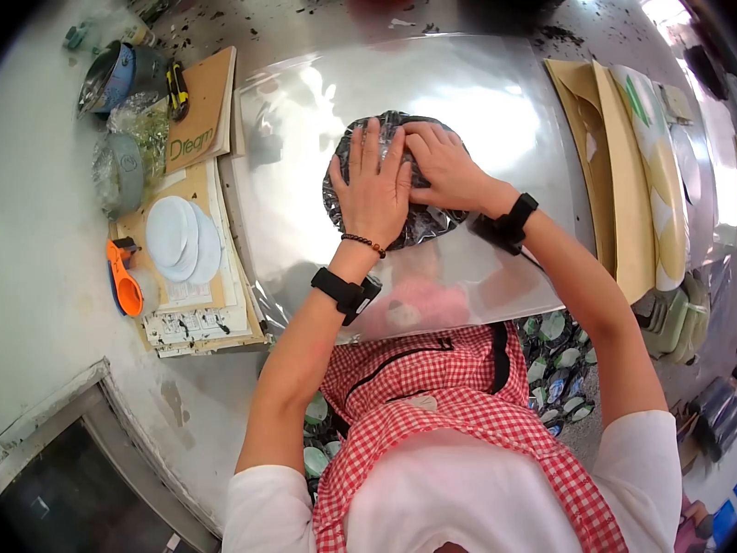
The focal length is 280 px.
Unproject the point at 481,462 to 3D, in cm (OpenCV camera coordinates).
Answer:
(8.8, 14.3, 17.2)

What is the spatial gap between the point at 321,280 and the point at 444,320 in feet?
0.83

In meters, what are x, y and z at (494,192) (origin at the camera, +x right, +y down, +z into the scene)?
(0.139, -0.094, 0.283)

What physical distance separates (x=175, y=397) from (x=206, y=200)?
1.528 feet

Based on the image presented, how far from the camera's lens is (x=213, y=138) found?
33.9cm

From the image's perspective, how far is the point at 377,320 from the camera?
0.60m

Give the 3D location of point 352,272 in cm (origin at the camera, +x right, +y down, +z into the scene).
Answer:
(-1.9, -0.4, 32.0)

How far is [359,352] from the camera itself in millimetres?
496

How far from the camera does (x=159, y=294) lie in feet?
1.45

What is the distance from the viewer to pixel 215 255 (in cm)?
40.0

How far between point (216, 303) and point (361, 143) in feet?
1.09

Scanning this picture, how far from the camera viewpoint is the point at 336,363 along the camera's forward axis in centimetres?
51.6

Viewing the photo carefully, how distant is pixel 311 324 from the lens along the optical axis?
29.8cm

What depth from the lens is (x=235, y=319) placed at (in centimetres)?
42.7

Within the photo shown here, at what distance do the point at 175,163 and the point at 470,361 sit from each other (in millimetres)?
565

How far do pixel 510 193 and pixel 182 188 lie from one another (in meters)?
0.49

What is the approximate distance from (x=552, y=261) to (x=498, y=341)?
7.68 inches

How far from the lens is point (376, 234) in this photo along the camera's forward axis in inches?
12.73
